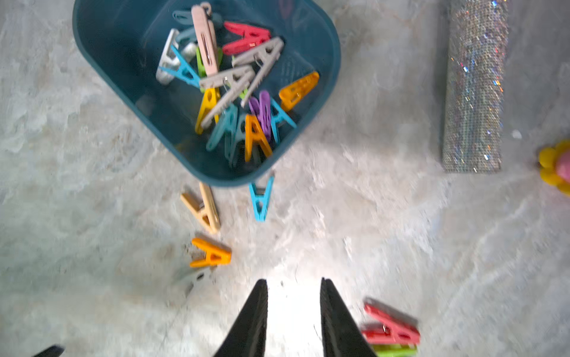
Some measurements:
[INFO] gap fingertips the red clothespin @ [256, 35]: 9 in.
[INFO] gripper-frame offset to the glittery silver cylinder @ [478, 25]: 6 in right, 5 in up, 6 in forward.
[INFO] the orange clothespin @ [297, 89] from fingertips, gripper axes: 0 in right, 3 in up, 6 in forward.
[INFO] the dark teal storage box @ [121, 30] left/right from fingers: 8 in left.
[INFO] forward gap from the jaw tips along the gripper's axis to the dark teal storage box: 8 in.
